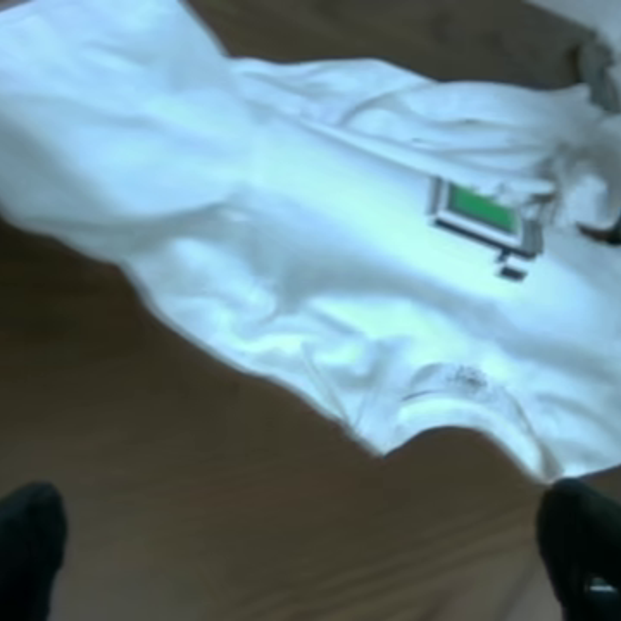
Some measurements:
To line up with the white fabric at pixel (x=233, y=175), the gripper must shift left.
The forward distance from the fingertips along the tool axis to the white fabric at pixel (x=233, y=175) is 268 millimeters.
